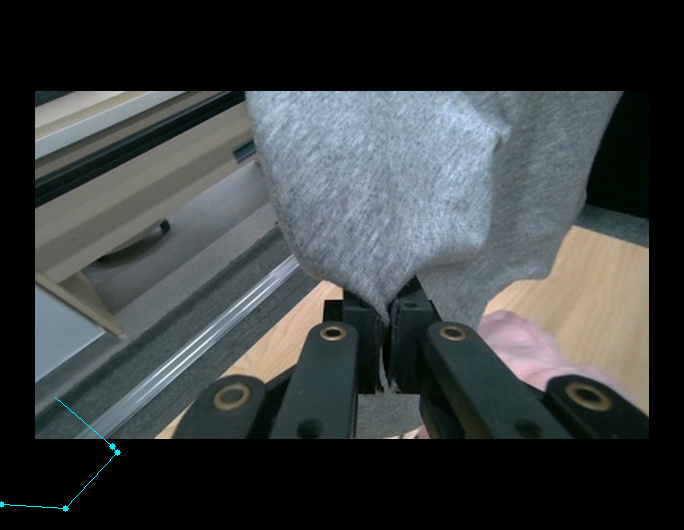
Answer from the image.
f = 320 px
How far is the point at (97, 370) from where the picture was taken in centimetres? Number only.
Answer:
116.8
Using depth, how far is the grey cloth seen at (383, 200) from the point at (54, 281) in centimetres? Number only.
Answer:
135.3
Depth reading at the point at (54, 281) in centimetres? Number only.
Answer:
103.3
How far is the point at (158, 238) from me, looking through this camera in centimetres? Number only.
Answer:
162.5
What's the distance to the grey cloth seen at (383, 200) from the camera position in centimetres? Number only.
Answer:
8.8
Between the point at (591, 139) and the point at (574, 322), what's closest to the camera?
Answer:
point at (591, 139)
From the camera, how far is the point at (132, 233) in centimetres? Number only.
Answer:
114.8
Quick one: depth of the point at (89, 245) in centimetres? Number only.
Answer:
106.0
